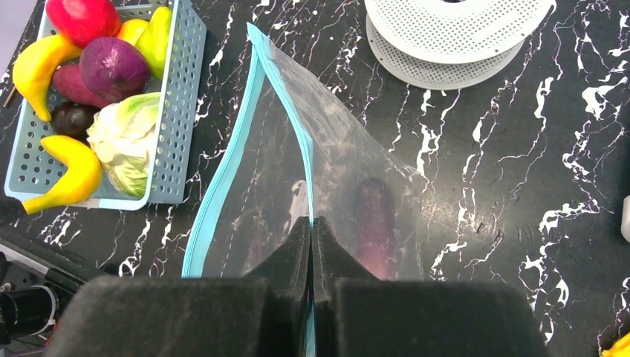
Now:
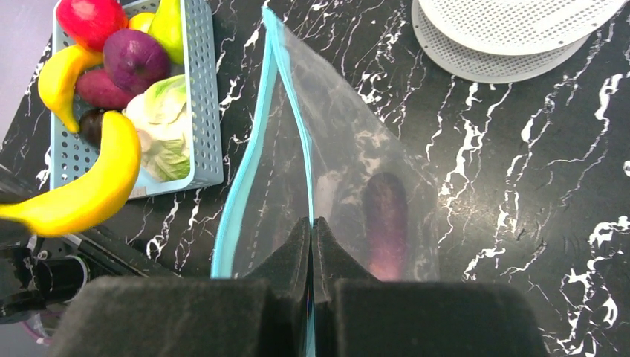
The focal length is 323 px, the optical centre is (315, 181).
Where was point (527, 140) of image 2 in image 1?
[478, 140]
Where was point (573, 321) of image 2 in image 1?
[532, 304]
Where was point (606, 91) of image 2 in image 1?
[541, 93]
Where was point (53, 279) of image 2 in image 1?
[18, 311]
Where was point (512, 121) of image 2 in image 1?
[463, 124]
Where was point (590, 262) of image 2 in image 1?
[541, 248]
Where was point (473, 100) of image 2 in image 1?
[427, 106]
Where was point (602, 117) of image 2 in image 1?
[540, 115]
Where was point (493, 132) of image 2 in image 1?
[447, 134]
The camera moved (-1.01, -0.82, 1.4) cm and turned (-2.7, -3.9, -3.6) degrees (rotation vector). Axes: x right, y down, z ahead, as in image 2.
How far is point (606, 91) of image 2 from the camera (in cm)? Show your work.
In image 1: (541, 93)
Lens distortion: small
Corrected for the turn = (541, 93) rotated by (2.7, 3.9, 3.6) degrees = (585, 87)
Disparity in x = 585 - 606 = -21 px
Pixels from centre = 585 - 315 = 270 px
Depth = (focal length × move right - pixels from centre × move ahead) / disparity = (323 × (-1.01) - 270 × 1.4) / (-21) = (-326.23 - 378) / (-21) = -704.23 / (-21) = 33.5 cm
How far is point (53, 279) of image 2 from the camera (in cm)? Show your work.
In image 1: (18, 311)
Lens distortion: small
Corrected for the turn = (18, 311) rotated by (2.7, 3.9, 3.6) degrees = (54, 270)
Disparity in y = 270 - 279 = -9 px, too small to triangulate
Depth by eye ≈ 41.0 cm
